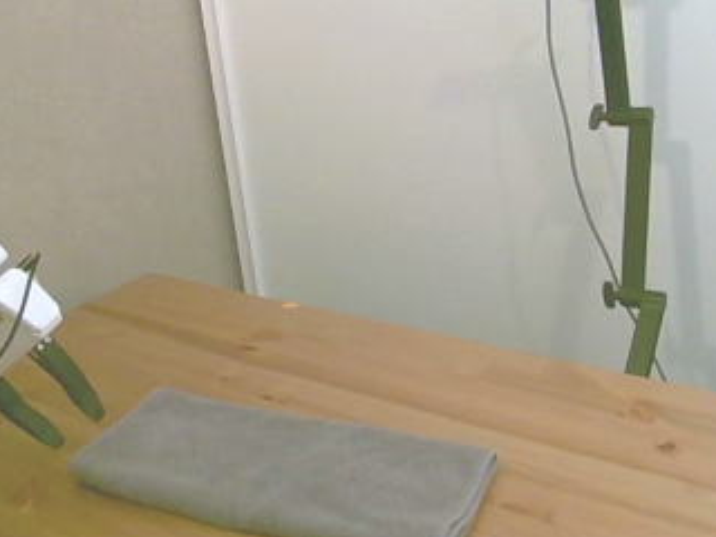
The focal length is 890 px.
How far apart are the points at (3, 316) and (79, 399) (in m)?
0.113
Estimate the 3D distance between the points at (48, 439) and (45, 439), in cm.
0.3
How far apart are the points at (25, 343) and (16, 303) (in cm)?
4.7
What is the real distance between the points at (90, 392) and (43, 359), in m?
0.061
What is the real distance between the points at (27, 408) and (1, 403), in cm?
2.8
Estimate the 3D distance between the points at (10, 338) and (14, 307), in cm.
4.8
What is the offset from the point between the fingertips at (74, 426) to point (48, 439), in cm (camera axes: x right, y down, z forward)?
-3.2, 1.9, 1.6
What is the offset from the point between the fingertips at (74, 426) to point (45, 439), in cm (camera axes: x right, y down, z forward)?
-3.4, 1.8, 1.5
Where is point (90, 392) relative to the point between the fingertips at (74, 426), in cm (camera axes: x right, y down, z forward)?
2.2, -4.2, -2.7
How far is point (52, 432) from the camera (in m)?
0.944
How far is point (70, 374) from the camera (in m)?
0.883
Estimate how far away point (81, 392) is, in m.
0.885
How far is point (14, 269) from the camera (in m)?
0.863
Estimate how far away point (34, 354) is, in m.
0.871
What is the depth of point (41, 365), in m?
0.876
